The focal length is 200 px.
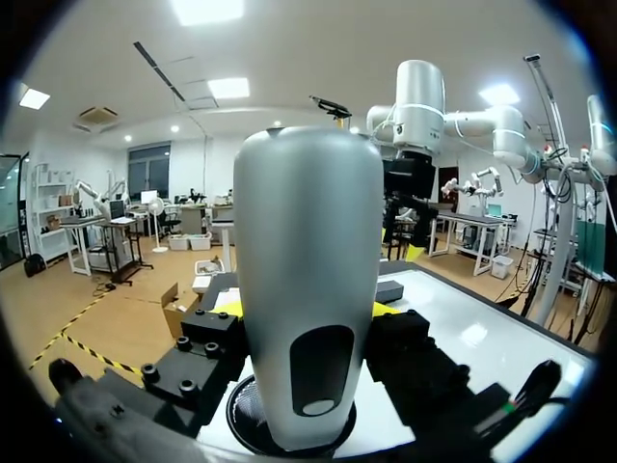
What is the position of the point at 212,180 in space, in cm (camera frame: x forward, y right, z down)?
(458.2, -237.0, -109.0)

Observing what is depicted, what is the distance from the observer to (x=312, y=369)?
0.215 feet

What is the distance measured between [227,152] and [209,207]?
1706mm

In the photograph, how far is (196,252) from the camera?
3.11 meters

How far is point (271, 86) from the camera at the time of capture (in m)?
2.52

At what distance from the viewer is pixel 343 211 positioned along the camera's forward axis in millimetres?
62

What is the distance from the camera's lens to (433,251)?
3.10 m

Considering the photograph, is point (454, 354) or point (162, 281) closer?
point (454, 354)

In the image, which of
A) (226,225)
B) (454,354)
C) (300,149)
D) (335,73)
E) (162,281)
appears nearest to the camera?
(300,149)

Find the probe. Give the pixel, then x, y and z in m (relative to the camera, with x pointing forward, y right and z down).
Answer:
(308, 290), at (0.063, 0.000, 0.021)

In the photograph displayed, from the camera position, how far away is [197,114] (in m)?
2.98

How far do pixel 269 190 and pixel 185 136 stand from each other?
5.60 metres

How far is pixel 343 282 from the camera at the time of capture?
65mm

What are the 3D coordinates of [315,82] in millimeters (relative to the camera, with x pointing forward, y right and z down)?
(2463, 108, -2086)

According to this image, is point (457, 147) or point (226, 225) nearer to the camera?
point (226, 225)

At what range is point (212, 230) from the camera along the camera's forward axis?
360.2 centimetres

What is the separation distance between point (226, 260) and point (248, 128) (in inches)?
146.58

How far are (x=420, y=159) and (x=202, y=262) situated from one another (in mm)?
2222
